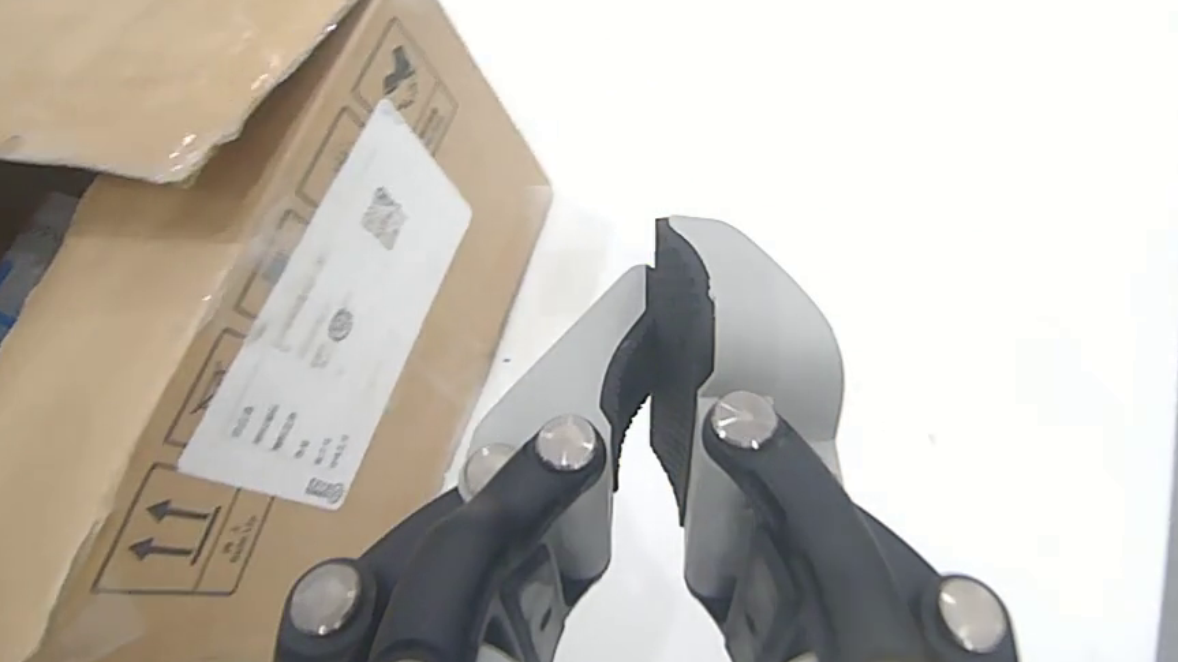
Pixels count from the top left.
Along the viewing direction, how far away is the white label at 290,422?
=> The camera is 21.2 cm from the white label at 290,422.
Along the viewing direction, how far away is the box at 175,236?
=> The camera is 18.8 cm from the box at 175,236.
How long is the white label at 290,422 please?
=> I'd say 12.8 cm.
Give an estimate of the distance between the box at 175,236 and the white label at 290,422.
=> I'd say 6.7 cm.
